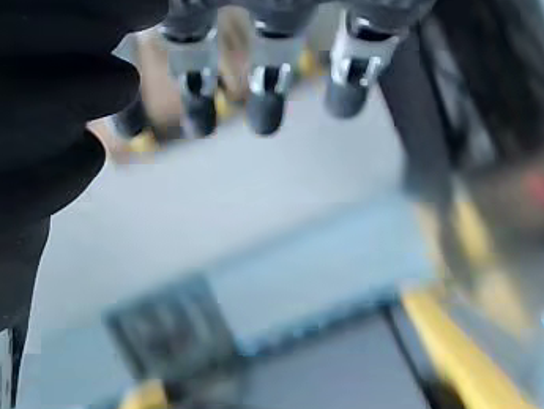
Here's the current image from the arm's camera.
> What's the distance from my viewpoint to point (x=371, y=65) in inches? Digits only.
5.9
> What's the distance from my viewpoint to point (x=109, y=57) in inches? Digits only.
2.4
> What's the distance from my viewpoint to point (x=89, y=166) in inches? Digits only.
2.8
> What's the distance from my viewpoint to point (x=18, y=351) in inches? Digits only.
3.0
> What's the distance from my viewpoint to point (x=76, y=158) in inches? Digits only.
2.6
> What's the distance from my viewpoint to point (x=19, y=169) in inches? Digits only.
2.2
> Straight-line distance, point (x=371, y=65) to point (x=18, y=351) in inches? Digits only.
4.8
